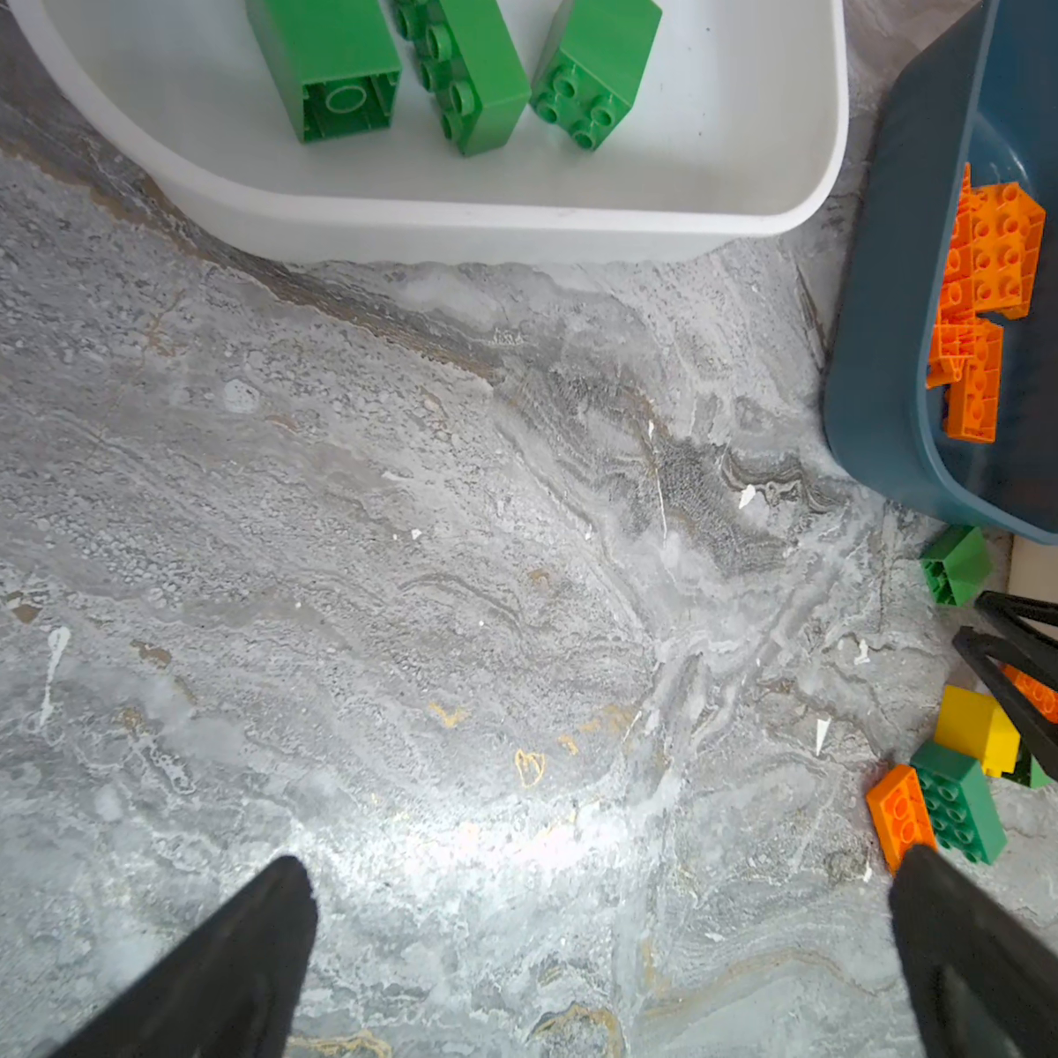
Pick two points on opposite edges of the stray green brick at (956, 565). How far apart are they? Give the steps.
Physical span ≈ 4.1 cm
Opposite edges: (925, 575), (991, 554)
Span in pixels = √((991 − 925)² + (575 − 554)²) = 69 px
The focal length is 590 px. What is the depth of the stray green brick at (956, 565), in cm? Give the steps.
Distance = focal length × physical span / span in pixels = 590 × 4.1 / 69 = 35.1 cm
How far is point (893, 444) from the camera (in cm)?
26.7
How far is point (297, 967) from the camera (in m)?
0.089
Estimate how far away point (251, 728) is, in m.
0.203
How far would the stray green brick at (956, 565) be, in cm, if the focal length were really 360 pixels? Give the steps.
Distance = focal length × physical span / span in pixels = 360 × 4.1 / 69 = 21.4 cm
